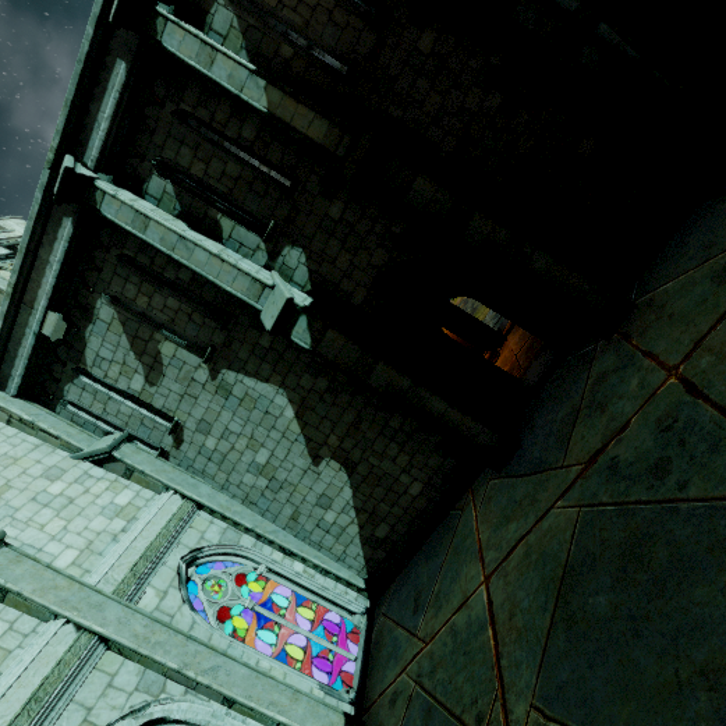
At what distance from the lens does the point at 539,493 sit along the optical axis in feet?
23.2

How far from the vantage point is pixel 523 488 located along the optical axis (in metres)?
7.58

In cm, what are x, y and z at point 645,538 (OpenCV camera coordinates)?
(310, 190, 482)

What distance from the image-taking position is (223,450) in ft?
35.4

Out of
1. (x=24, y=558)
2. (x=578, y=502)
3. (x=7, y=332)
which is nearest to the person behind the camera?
(x=578, y=502)

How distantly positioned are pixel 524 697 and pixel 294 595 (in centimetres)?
656

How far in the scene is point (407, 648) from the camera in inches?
335

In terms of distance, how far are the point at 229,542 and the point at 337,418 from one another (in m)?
3.75

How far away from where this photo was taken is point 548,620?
18.3 feet

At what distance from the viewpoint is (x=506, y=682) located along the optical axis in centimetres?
576

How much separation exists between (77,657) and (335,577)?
17.1ft

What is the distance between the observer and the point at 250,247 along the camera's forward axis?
353 inches

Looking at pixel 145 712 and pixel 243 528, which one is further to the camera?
pixel 243 528

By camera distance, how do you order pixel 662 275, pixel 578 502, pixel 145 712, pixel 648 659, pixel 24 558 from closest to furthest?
pixel 648 659 → pixel 578 502 → pixel 662 275 → pixel 145 712 → pixel 24 558

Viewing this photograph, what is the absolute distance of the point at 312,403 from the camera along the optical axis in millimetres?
9895

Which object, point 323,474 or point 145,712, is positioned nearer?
point 145,712

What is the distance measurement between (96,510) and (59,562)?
49.3 inches

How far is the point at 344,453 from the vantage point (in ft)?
33.3

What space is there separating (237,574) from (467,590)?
17.9 feet

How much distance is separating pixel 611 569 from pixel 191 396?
8.72m

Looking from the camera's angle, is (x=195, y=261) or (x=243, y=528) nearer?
(x=195, y=261)

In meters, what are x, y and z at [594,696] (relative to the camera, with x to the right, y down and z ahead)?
(2.31, 3.29, 4.52)

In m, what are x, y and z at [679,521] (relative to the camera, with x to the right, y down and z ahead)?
(3.28, 1.63, 4.53)
